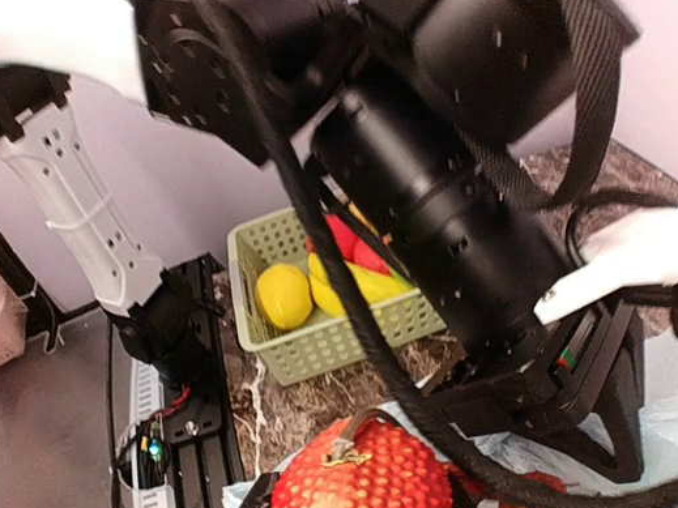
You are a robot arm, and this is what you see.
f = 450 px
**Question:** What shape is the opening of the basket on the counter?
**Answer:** Roughly rectangular

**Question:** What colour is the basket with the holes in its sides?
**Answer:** Pale green

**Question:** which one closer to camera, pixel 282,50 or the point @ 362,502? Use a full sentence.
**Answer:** Out of pixel 282,50 and the point @ 362,502, closest to the camera is the point @ 362,502.

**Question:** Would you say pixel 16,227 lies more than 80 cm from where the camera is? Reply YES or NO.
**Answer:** NO

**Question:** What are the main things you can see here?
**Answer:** Robot arm parts, a basket of fruit-like items, a red bumpy object, cables

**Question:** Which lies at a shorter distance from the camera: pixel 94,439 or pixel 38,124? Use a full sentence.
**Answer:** From the camera's viewpoint, the closer of pixel 94,439 and pixel 38,124 is pixel 38,124.

